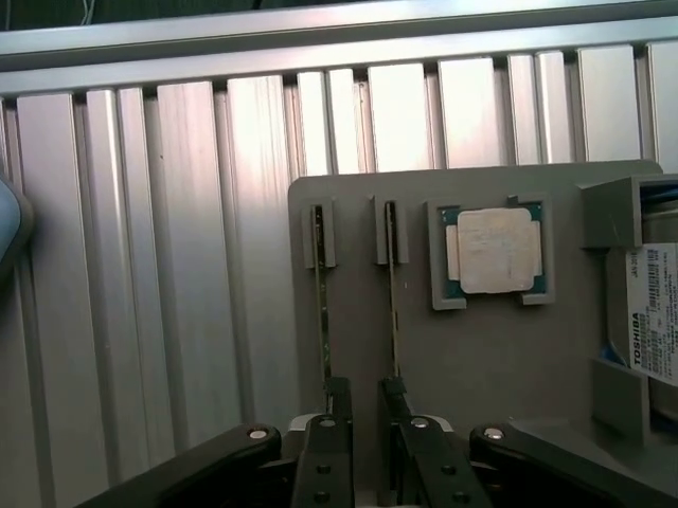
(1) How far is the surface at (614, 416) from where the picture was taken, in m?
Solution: 0.209 m.
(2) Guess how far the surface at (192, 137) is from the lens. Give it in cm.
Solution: 23.8 cm.
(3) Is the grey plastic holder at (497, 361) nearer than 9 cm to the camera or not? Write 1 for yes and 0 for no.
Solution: 0
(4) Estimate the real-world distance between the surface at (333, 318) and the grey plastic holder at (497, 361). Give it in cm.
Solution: 9.3 cm.
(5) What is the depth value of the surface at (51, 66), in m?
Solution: 0.238 m.
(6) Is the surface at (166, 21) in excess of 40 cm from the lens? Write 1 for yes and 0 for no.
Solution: 0
